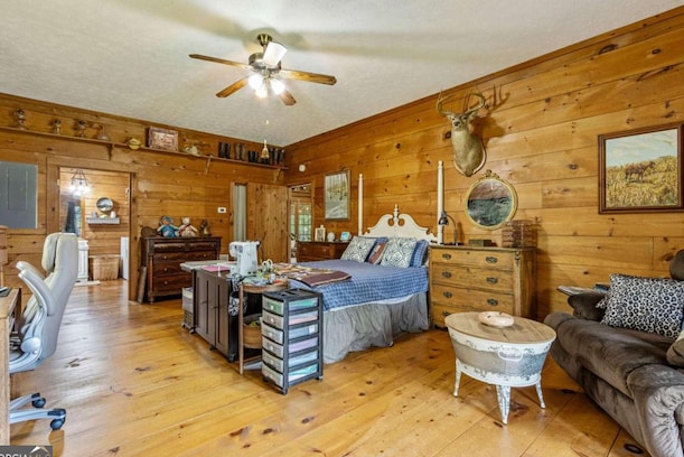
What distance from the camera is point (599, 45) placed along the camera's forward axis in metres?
2.97

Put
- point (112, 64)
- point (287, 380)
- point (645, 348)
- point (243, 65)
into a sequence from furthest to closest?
point (112, 64) → point (243, 65) → point (287, 380) → point (645, 348)

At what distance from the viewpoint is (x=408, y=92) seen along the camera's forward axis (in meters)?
4.13

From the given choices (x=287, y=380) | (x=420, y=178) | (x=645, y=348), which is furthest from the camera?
(x=420, y=178)

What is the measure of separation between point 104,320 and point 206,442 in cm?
314

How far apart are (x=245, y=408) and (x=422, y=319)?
2.15 m

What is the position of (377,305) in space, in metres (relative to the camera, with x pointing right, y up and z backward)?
(0.34, -0.73, -3.18)

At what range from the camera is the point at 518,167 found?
11.5ft

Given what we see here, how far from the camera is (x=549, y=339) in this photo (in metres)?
1.94

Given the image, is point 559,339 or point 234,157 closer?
point 559,339

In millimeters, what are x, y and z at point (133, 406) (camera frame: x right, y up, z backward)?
(-1327, -1131, -2108)

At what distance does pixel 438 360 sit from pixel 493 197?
1859mm

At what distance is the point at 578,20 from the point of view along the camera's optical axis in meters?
2.73

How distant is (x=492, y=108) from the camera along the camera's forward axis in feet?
12.1

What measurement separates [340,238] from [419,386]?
3.25 m

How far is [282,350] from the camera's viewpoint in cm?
228

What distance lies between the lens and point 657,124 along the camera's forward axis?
2689 millimetres

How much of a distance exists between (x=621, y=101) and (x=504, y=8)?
4.34 feet

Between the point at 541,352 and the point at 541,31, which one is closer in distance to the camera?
the point at 541,352

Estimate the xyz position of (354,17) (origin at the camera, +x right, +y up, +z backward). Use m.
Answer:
(0.10, 1.67, -2.64)

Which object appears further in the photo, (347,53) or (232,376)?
(347,53)

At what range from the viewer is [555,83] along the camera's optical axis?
10.6ft

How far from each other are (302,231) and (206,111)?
4.08m
